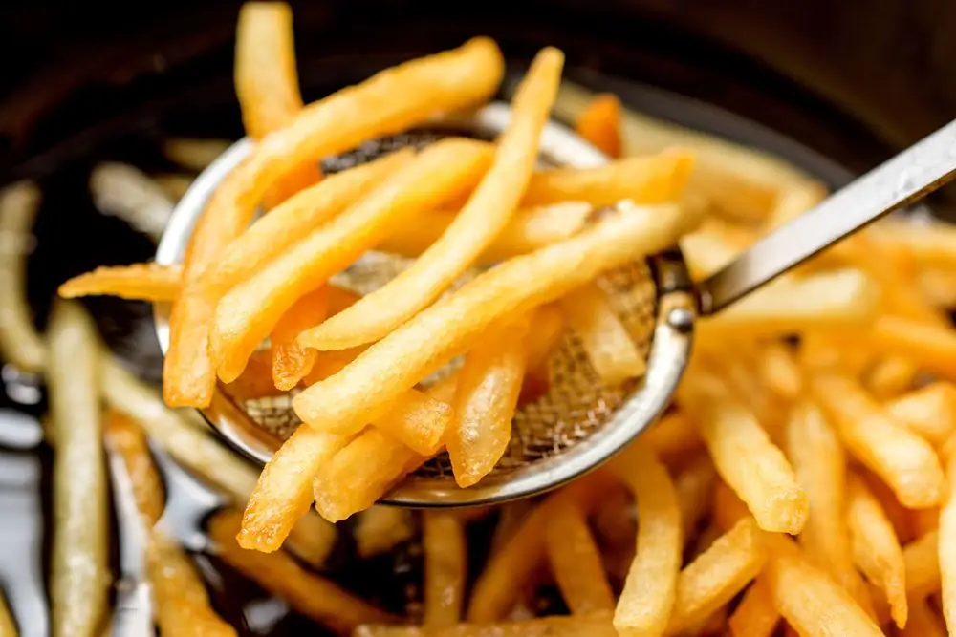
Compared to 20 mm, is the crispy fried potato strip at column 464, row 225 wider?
no

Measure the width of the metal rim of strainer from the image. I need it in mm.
approximately 108 mm

